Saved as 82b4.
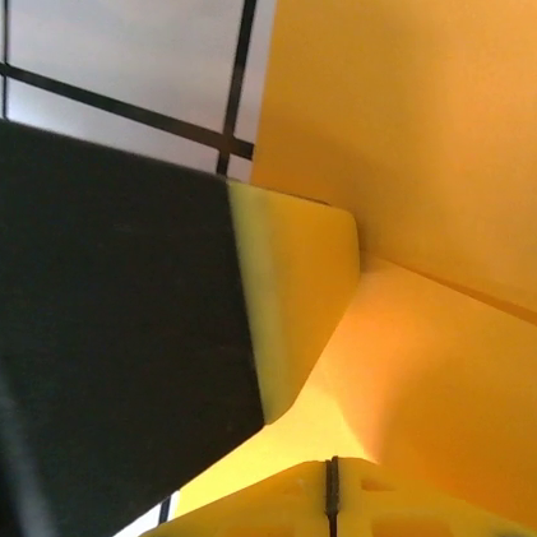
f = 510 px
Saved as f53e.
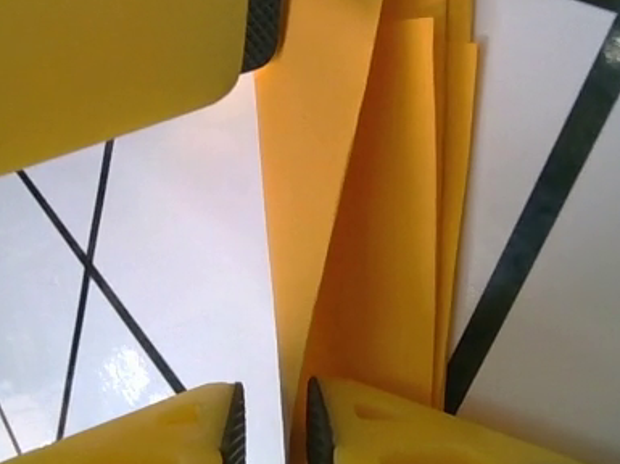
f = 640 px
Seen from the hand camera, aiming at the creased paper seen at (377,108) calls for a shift up.
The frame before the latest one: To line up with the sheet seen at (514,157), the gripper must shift right.
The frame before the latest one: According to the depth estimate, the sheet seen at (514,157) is 8.5 cm from the camera.
